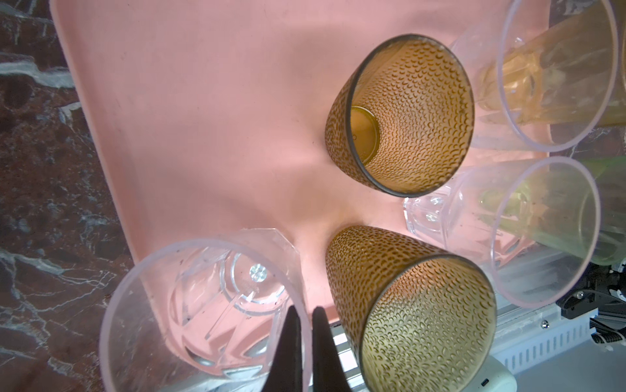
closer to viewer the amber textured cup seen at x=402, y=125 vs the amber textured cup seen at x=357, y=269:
amber textured cup seen at x=357, y=269
